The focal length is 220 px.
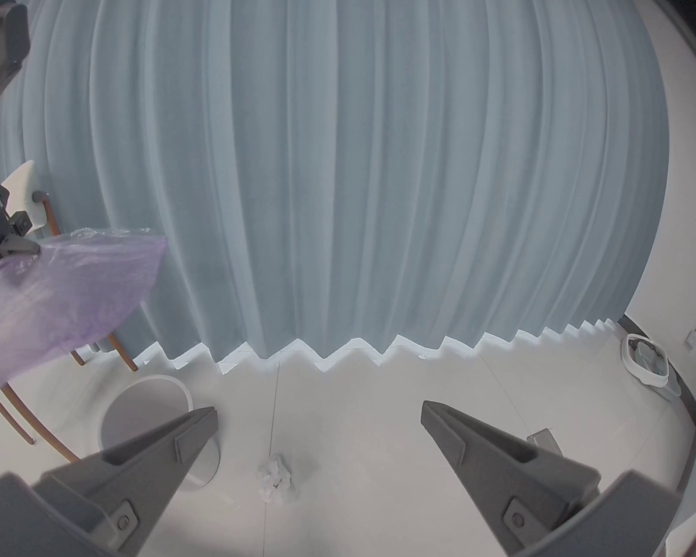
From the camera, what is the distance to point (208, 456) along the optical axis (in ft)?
1.210

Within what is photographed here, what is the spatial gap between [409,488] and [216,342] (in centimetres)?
68.7

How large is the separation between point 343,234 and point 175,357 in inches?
29.02

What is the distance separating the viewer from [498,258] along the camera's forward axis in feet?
2.084

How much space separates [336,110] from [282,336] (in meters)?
0.658

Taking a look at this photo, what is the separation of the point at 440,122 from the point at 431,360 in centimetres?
69.2

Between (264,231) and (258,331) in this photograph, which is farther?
(258,331)

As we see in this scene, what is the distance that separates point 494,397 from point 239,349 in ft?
2.903

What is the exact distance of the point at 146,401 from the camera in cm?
35.3

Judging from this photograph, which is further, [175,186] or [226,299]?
[226,299]

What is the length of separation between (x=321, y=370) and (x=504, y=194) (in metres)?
0.750

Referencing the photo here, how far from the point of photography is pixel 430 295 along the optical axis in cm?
68.8

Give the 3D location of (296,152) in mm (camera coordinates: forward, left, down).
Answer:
(489, 115, -298)

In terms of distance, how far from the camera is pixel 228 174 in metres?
0.437

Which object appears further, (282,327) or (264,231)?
(282,327)

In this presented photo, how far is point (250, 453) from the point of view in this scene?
0.430 metres

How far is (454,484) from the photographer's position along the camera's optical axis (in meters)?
0.380

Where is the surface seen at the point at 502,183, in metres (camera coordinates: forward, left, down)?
(0.527, -0.416, -0.258)

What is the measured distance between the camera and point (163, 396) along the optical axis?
390 millimetres

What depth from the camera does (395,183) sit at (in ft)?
1.720

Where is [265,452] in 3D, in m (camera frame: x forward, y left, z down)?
(0.438, 0.197, 0.428)
